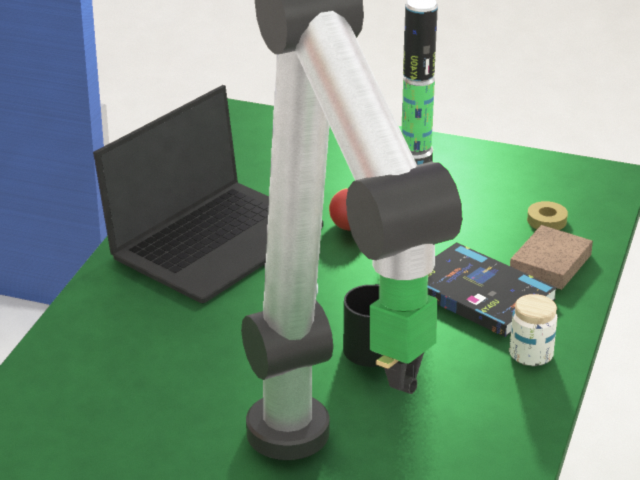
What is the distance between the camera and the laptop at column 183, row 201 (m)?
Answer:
approximately 2.80 metres
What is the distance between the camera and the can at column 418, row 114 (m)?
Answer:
approximately 2.66 metres
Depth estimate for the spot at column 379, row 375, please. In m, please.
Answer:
approximately 2.44 metres
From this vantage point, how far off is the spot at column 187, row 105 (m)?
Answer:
approximately 2.75 metres
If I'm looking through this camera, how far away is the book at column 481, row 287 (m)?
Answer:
approximately 2.60 metres
